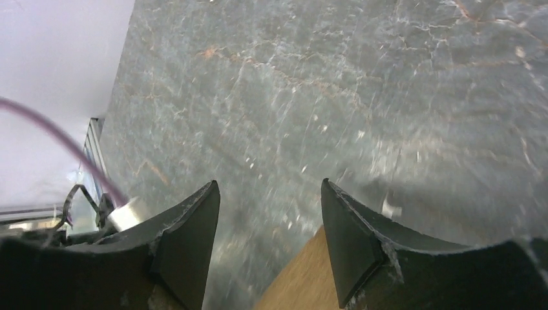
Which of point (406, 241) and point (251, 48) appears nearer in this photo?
point (406, 241)

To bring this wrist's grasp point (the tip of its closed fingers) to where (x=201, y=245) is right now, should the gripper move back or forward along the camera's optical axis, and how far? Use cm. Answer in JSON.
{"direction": "back", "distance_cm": 3.8}

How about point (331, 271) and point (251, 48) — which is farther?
point (251, 48)

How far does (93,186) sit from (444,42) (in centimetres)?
65.0

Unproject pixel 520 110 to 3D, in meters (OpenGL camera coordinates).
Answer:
(0.105, 0.019, -0.117)

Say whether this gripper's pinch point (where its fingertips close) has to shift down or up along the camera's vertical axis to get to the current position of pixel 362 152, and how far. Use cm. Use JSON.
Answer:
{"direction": "up", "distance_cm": 1.9}

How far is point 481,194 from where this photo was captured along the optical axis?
0.412ft

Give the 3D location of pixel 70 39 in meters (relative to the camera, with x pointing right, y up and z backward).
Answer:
(-0.362, 0.210, -0.496)

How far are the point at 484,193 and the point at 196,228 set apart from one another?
127 mm

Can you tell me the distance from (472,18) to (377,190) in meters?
0.096

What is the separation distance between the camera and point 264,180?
226mm

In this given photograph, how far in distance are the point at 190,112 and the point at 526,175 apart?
28.4 cm

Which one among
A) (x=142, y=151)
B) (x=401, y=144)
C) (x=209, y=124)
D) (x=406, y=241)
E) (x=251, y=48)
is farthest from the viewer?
(x=142, y=151)

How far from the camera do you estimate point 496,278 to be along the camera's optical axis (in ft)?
0.125

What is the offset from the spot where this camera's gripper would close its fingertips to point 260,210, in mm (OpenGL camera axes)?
(-8, -28, -78)

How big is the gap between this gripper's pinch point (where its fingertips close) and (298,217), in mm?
61

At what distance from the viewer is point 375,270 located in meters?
0.073

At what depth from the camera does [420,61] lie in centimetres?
14.6

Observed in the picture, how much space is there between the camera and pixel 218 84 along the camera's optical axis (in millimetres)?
276

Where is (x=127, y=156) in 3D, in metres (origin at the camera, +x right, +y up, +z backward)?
(-0.237, -0.001, -0.454)

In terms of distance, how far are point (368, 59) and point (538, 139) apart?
89mm

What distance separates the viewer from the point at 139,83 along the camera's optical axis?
426 millimetres

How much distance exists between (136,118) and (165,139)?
0.108m

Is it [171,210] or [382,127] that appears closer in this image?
[171,210]

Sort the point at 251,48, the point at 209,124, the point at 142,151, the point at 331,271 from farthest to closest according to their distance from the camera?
the point at 142,151, the point at 209,124, the point at 251,48, the point at 331,271

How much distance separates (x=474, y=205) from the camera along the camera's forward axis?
127mm

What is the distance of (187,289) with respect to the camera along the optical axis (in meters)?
0.095
